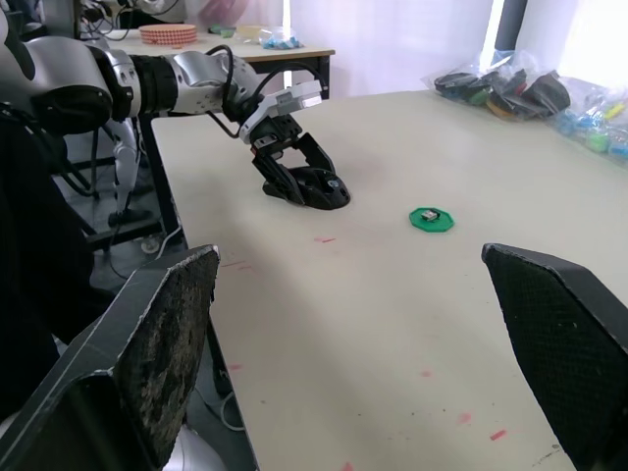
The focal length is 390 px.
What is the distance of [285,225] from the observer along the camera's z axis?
419 mm

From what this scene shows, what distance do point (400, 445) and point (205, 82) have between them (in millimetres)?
405

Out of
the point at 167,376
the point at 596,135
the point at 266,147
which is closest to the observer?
the point at 167,376

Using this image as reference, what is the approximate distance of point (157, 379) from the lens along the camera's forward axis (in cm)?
6.6

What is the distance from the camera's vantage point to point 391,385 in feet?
0.831

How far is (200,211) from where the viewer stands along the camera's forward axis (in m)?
0.440

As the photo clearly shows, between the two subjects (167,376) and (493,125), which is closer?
(167,376)

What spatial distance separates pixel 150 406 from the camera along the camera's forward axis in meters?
0.064

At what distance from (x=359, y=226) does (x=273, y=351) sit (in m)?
0.185

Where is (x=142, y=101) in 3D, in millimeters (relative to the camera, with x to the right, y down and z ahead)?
(-181, -141, 408)

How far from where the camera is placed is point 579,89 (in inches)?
28.30

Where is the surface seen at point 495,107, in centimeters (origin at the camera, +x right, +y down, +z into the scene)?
(36.2, -24.7, 74.8)

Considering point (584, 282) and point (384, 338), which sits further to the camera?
point (384, 338)

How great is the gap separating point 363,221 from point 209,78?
0.240 metres

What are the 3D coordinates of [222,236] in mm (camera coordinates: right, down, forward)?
(-93, 4, 402)

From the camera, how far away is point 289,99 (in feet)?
1.415

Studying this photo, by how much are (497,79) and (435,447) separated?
75.7 cm

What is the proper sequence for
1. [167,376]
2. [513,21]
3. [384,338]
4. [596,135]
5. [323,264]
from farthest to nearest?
[513,21]
[596,135]
[323,264]
[384,338]
[167,376]

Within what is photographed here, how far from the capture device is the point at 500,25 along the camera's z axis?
96.4 cm

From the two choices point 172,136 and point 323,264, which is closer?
point 323,264

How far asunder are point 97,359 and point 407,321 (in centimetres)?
26.7

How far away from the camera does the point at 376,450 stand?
22.0 centimetres

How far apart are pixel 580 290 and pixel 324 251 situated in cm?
31.3
